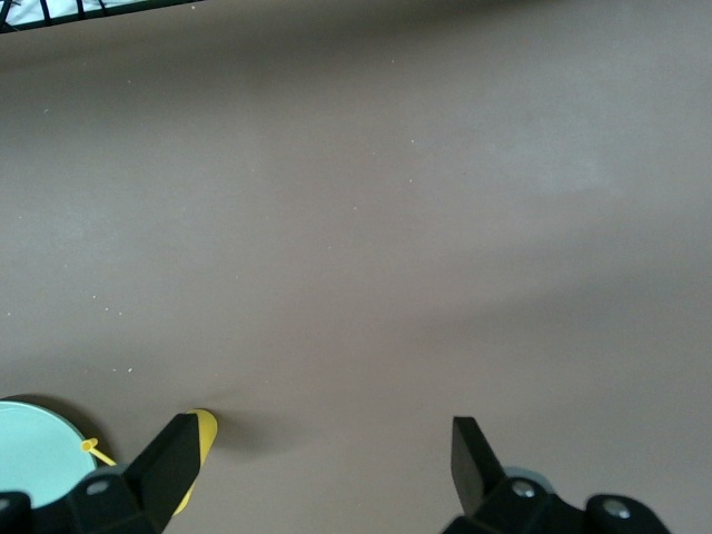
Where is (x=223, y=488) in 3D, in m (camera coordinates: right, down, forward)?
(-0.168, 0.272, 0.528)

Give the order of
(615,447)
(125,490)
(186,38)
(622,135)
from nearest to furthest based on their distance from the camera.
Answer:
(125,490)
(186,38)
(622,135)
(615,447)

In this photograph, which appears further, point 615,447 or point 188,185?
point 615,447

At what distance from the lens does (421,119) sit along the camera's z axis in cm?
50.3

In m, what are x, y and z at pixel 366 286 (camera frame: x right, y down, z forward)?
(0.009, 0.021, 0.517)

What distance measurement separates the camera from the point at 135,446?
20.35 inches

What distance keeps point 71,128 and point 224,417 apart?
376 mm

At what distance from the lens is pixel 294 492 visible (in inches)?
21.04

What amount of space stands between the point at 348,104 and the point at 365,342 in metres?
0.281

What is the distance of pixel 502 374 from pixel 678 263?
26.5cm

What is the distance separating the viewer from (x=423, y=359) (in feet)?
1.737

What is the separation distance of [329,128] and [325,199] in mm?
82

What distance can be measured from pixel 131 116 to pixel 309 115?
0.200m

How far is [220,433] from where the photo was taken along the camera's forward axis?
522 millimetres

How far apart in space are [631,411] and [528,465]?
0.152 m

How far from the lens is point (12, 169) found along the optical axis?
1.571ft

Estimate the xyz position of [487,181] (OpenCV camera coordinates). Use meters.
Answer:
(0.155, -0.104, 0.515)

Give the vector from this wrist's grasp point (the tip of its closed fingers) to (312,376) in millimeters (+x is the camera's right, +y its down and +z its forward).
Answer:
(-46, 71, 358)

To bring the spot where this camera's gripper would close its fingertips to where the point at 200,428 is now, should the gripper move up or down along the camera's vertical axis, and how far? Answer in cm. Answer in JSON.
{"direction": "down", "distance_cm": 12.0}

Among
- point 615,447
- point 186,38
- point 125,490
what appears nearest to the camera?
point 125,490

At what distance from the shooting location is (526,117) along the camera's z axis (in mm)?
512

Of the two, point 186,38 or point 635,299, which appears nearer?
point 186,38

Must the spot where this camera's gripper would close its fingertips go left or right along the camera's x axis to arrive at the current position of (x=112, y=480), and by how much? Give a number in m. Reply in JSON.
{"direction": "left", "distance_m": 0.051}

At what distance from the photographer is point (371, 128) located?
0.501 m

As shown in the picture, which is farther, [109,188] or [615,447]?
[615,447]

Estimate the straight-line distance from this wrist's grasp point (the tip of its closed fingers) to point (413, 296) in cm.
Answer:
36.7

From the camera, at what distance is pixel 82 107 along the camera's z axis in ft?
1.567
